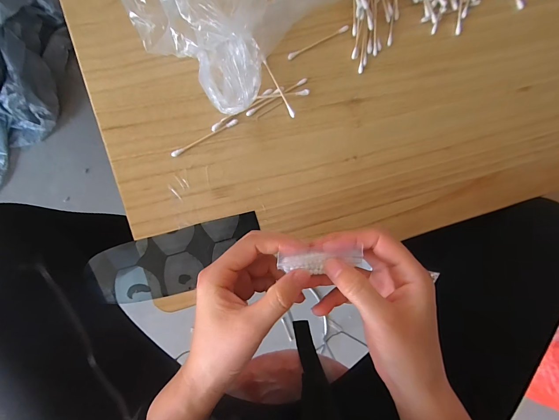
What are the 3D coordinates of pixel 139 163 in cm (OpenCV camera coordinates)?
(-13.6, -4.6, 27.5)

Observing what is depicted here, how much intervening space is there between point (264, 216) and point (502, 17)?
13.78 inches

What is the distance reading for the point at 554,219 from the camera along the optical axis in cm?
32.4

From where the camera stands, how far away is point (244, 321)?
0.644 feet

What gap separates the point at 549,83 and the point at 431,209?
0.206 meters

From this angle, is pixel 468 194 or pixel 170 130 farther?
pixel 468 194

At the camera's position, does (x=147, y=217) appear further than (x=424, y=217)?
No

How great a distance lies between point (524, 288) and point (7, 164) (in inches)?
43.26

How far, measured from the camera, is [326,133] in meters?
0.295

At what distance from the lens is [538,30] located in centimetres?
32.3

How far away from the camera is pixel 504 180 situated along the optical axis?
0.323m

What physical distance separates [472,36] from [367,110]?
0.147 meters

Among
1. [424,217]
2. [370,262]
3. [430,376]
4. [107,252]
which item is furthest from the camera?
[424,217]

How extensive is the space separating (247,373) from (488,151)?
1.339 feet

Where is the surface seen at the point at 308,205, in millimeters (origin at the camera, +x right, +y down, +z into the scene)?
(30, -5, 295)

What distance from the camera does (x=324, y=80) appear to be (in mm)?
293

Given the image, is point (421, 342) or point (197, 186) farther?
point (197, 186)

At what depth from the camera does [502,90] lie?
31.9 cm

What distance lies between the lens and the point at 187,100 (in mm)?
279

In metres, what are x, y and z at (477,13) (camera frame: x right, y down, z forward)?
(0.218, -0.216, 0.310)

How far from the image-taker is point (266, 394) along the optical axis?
379 millimetres

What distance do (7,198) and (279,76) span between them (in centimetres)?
84.0

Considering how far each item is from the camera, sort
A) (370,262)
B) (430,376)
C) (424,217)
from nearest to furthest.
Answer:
(430,376)
(370,262)
(424,217)
